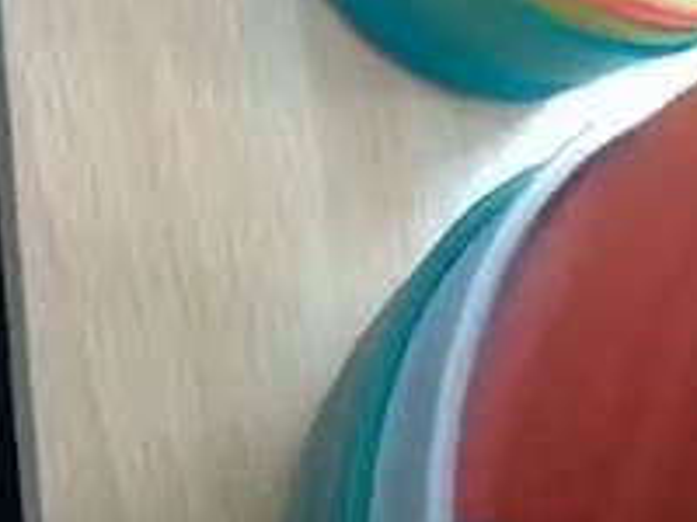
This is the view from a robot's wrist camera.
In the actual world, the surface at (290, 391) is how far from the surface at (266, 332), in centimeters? Around 1.2 centimeters, point to point.
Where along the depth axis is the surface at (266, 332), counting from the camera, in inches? Approximately 8.9 inches.
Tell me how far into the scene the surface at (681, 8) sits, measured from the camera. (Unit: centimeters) I'd say 21.8 centimeters.
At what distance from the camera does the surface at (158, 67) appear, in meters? The surface at (158, 67) sits about 0.235 meters away.
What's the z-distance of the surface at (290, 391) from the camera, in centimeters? About 22.3 centimeters from the camera.
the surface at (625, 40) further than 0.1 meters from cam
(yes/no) yes
